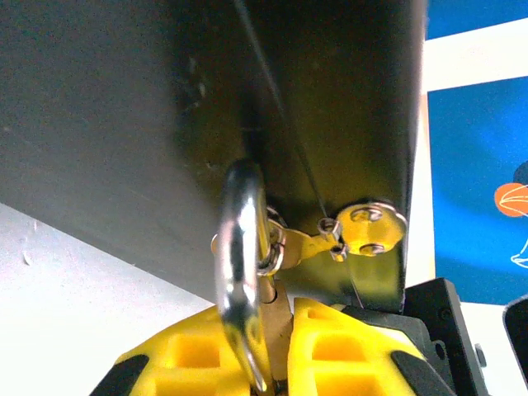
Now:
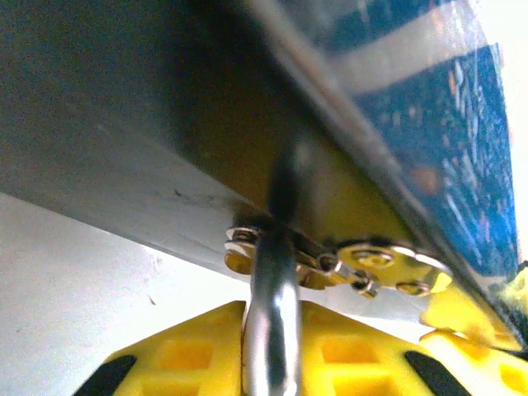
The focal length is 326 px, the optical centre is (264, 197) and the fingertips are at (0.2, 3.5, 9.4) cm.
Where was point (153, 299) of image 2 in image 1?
[27, 259]
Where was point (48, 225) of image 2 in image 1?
out of view
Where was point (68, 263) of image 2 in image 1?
out of view
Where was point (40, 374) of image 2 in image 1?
out of view
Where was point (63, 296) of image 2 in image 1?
out of view
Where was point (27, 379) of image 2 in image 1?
out of view
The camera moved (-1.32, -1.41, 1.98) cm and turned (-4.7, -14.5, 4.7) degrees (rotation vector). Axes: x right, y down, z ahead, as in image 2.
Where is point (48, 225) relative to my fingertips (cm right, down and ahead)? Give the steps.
Same point in image 1: out of view, so can't triangulate
Depth by eye ≈ 8.1 cm
Right of the camera = (x - centre x) × depth / focal length = (48 - 264) × 8.1 / 326 = -5.4 cm
Down from the camera = (y - centre y) × depth / focal length = (225 - 197) × 8.1 / 326 = 0.7 cm
Offset = (right, down, depth) - fingertips = (-5.4, 0.7, 8.1) - (0.2, 3.5, 9.4) = (-5.6, -2.8, -1.3) cm
Is that point where the fingertips would close? no
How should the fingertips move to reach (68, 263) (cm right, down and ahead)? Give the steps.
Same point in image 1: out of view, so can't triangulate
Depth by eye ≈ 8.3 cm
Right of the camera = (x - centre x) × depth / focal length = (68 - 264) × 8.3 / 326 = -5.0 cm
Down from the camera = (y - centre y) × depth / focal length = (263 - 197) × 8.3 / 326 = 1.7 cm
Offset = (right, down, depth) - fingertips = (-5.0, 1.7, 8.3) - (0.2, 3.5, 9.4) = (-5.2, -1.8, -1.1) cm
Is that point where the fingertips would close? no
